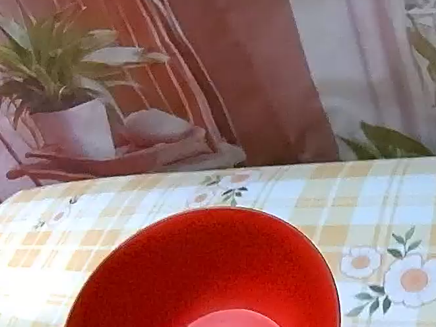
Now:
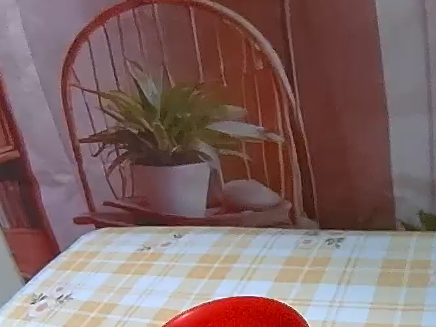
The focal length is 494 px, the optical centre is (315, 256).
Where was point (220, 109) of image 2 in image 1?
[88, 38]
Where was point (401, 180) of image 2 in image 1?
[327, 86]
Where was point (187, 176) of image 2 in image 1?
[85, 116]
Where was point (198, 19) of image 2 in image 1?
out of view
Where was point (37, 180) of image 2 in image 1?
out of view
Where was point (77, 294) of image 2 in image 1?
out of view
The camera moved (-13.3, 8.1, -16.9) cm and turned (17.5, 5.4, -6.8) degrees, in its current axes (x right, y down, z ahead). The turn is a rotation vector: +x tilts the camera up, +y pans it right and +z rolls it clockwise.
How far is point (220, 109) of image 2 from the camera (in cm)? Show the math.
Same point in image 1: (88, 38)
Lens distortion: too large to triangulate
Depth by eye ≈ 64.9 cm
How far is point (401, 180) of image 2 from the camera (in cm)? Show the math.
Same point in image 1: (327, 86)
Lens distortion: too large to triangulate
Depth by eye ≈ 63.5 cm
